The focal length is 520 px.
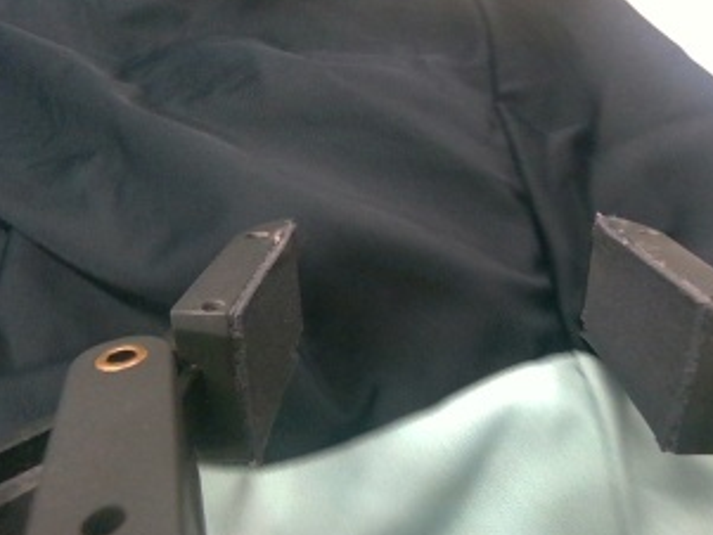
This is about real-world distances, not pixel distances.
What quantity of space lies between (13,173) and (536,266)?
0.588 ft

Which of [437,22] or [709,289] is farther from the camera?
[437,22]

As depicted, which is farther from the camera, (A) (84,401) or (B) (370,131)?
(B) (370,131)

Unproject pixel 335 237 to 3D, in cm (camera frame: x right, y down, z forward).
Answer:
(-0.6, -0.8, 14.7)

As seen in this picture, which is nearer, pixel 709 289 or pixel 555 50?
pixel 709 289

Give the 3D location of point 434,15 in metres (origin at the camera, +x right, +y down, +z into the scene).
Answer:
(0.029, -0.094, 0.189)

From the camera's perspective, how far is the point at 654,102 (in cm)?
14.7

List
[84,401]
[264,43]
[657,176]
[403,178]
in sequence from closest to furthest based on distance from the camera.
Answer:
[84,401] → [657,176] → [403,178] → [264,43]

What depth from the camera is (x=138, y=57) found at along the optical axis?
0.205 m

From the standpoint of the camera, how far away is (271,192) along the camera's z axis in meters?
0.164

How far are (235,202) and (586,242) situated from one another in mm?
104

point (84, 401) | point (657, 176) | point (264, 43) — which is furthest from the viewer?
point (264, 43)

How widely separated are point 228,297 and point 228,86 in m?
0.136

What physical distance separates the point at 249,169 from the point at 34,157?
0.272 feet

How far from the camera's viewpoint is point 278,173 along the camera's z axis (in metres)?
0.167

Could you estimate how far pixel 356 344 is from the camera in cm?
13.6

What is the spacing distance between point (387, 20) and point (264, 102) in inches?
2.25

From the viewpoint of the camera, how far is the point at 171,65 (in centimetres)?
20.1

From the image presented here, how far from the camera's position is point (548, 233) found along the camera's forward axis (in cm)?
13.6

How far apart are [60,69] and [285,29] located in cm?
8.3

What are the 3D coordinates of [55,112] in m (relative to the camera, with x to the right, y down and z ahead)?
(-0.108, -0.056, 0.196)

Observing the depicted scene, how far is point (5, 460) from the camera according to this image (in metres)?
0.069

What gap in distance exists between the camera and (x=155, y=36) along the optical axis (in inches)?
8.17
